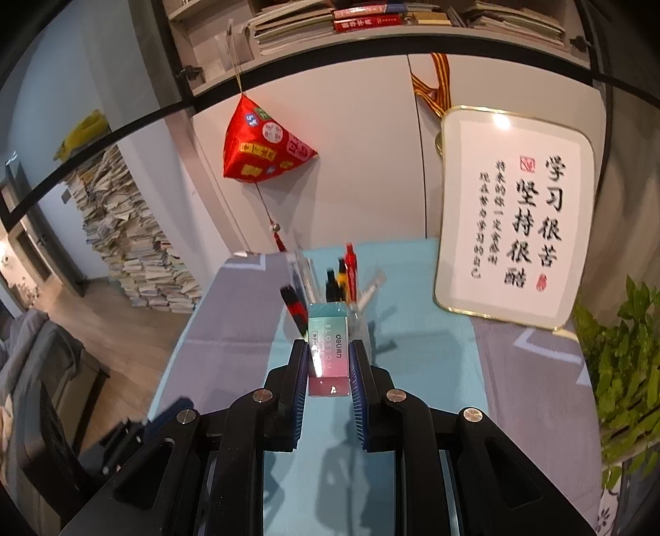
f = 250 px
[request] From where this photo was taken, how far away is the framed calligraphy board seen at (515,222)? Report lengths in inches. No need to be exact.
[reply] 8 in
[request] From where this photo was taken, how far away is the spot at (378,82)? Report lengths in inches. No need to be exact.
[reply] 15 in
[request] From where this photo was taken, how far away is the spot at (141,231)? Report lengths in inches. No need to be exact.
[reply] 33 in
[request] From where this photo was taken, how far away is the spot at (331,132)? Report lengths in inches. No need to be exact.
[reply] 19 in
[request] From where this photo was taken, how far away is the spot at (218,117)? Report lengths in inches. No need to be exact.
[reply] 18 in
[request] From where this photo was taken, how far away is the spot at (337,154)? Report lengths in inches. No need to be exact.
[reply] 20 in
